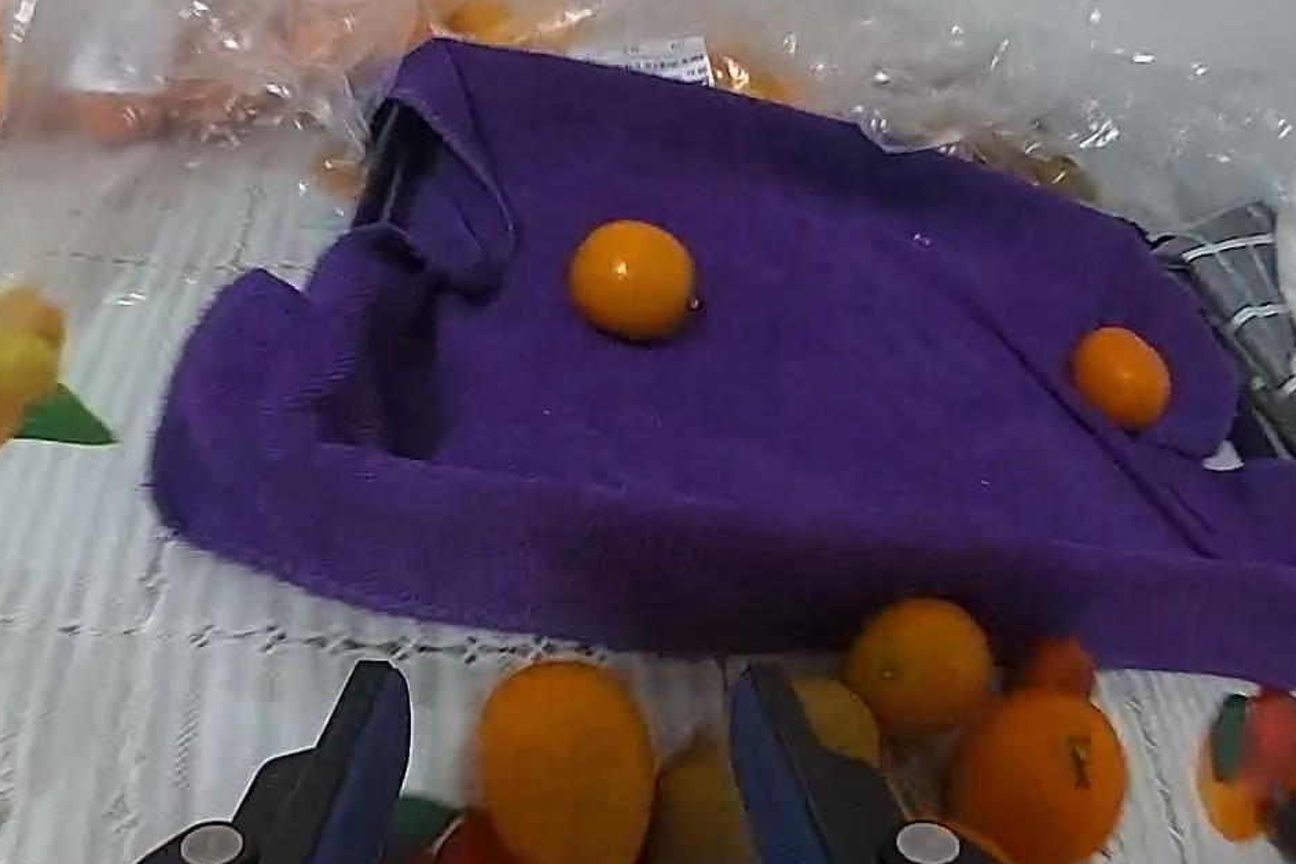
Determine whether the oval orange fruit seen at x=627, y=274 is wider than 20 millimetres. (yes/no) Yes.
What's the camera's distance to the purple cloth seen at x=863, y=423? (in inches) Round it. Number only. 9
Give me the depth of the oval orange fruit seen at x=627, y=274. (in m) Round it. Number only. 0.22
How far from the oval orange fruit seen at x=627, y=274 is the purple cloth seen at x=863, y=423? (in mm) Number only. 81
